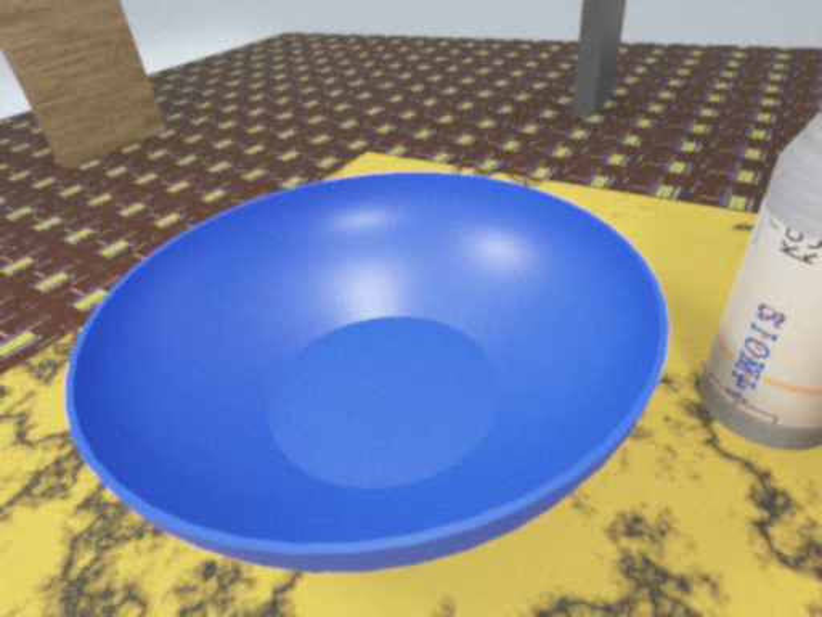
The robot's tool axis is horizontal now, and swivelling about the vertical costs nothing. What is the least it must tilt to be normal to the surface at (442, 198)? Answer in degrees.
19 degrees
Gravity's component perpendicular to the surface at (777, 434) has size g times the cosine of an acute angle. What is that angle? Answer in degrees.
90 degrees
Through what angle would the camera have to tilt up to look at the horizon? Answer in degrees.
37 degrees
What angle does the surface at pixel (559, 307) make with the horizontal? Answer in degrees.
40 degrees
